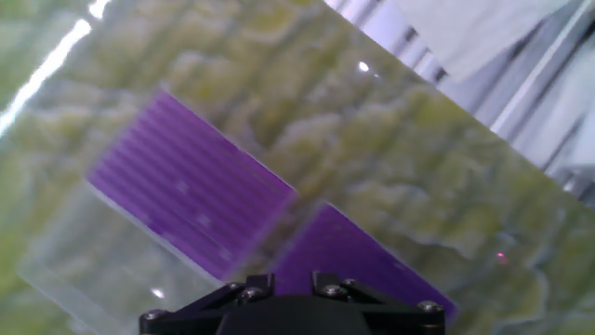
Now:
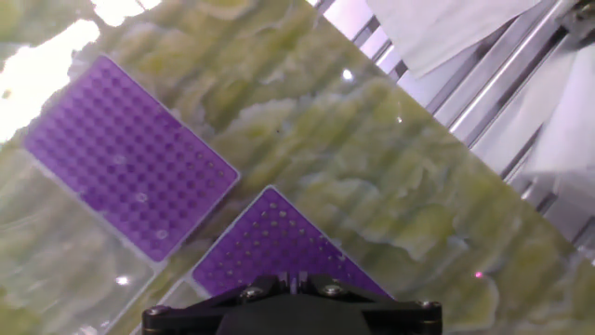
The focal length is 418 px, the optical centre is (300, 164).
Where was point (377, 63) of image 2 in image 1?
[417, 71]
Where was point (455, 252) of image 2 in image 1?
[503, 247]
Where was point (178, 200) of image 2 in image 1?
[236, 218]
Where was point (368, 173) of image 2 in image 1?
[415, 178]
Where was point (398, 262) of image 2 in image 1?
[449, 262]
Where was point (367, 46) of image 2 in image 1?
[405, 56]
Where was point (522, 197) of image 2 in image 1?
[565, 189]
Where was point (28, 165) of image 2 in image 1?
[88, 194]
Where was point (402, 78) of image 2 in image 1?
[441, 84]
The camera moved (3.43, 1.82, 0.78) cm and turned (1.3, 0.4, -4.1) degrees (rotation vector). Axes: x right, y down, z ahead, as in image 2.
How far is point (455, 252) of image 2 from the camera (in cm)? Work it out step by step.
Match in image 1: (503, 247)
Lens distortion: small
With the camera's turn undone = (503, 247) rotated by (-1.3, -0.4, 4.1) degrees = (494, 271)
Parallax in x = 494 - 455 = 39 px
Pixels from centre = 494 - 300 = 194 px
Depth = (focal length × move right - pixels from centre × move ahead) / parallax = (418 × 3.43 - 194 × 0.78) / 39 = (1433.74 - 151.32) / 39 = 1282.42 / 39 = 32.9 cm
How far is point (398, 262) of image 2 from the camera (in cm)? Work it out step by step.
Match in image 1: (449, 262)
Lens distortion: small
With the camera's turn undone = (449, 262) rotated by (-1.3, -0.4, 4.1) degrees = (439, 282)
Parallax in x = 439 - 398 = 41 px
Pixels from centre = 439 - 300 = 139 px
Depth = (focal length × move right - pixels from centre × move ahead) / parallax = (418 × 3.43 - 139 × 0.78) / 41 = (1433.74 - 108.42) / 41 = 1325.32 / 41 = 32.3 cm
